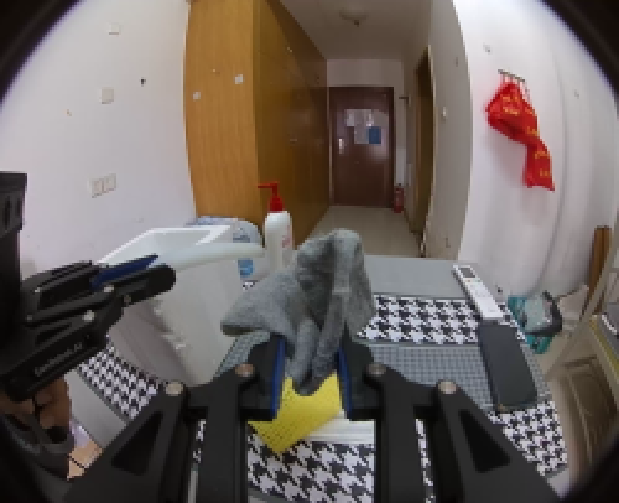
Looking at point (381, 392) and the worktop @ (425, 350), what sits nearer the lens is point (381, 392).
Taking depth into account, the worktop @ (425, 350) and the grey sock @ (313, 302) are 27.5 centimetres apart.
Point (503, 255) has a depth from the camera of 110.4 centimetres.
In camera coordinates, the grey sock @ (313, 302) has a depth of 10.2 centimetres.
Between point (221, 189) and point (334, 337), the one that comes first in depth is point (334, 337).
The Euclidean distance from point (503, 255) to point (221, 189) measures 192.1 centimetres.
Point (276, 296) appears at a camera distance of 11.1 centimetres.
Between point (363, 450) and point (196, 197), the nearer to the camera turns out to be point (363, 450).
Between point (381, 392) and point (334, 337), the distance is 2.9 centimetres.
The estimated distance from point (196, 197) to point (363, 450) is 183.5 centimetres.
